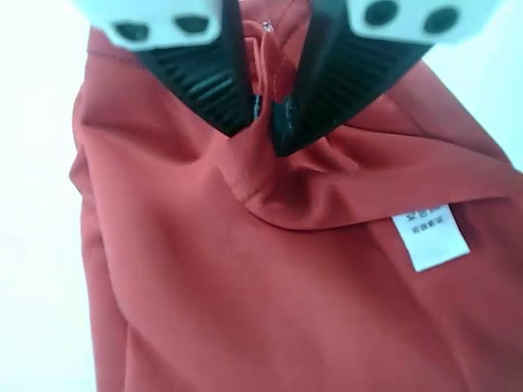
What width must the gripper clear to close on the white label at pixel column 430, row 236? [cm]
Around 1.9 centimeters, I'd say.
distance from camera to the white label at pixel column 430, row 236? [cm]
That's 12.7 centimeters.
